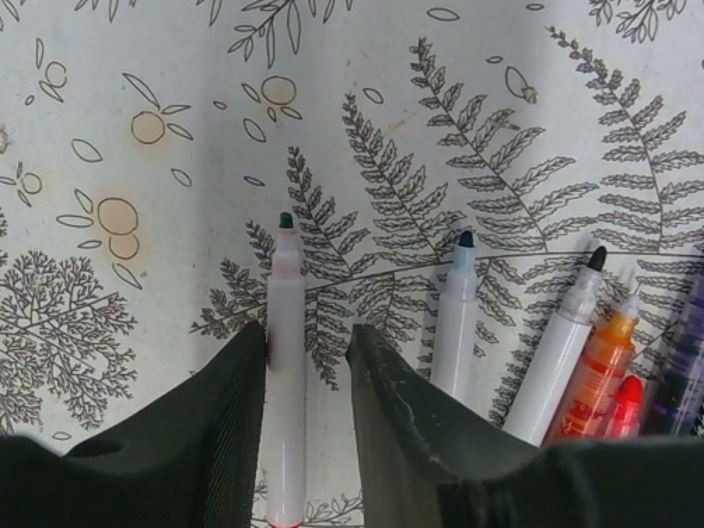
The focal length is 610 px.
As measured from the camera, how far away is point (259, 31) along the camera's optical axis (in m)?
0.138

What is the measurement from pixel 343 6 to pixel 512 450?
10.3cm

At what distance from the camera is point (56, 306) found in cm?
15.8

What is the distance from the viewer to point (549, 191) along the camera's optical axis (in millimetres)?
141

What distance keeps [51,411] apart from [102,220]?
0.192 feet

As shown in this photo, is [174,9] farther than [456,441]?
Yes

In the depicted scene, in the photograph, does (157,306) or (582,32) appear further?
(157,306)

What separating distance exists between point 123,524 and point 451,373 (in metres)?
0.110

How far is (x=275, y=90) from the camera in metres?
0.141

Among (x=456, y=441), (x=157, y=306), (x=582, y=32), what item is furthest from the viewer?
(x=157, y=306)

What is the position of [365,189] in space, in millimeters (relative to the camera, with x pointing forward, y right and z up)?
(145, 3, 18)

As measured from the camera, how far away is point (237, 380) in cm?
10.5

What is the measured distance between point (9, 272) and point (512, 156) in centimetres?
13.3

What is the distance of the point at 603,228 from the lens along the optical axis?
0.467ft

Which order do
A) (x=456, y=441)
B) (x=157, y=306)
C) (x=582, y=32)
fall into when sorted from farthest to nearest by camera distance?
1. (x=157, y=306)
2. (x=582, y=32)
3. (x=456, y=441)

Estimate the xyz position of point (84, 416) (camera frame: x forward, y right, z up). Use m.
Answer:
(0.165, -0.075, -0.043)

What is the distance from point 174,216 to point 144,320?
0.096ft

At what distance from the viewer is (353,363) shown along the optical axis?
139 millimetres

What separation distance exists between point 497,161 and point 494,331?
4.1 centimetres

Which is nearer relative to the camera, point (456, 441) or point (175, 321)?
point (456, 441)

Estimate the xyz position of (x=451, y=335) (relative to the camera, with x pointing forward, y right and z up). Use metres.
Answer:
(0.144, 0.023, -0.017)

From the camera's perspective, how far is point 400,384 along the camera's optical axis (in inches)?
4.09

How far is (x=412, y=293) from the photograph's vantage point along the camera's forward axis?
0.149 metres
